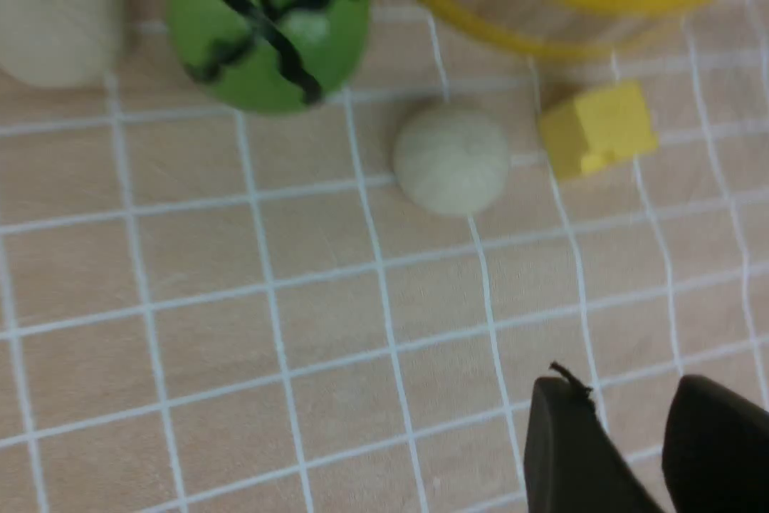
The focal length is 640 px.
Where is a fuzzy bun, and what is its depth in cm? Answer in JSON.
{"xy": [451, 157], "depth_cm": 26.3}
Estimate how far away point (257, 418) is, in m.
0.263
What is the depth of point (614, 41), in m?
0.303
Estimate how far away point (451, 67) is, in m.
0.299
